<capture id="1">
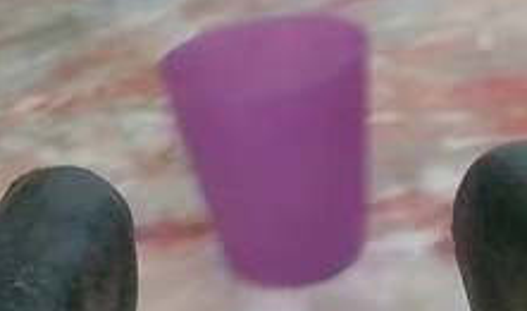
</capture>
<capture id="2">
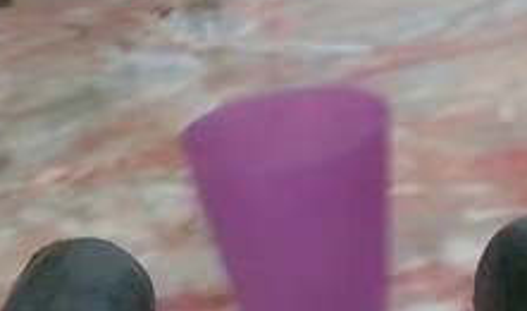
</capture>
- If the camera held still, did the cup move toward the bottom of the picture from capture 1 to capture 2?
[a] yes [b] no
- a
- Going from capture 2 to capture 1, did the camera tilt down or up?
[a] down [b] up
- a
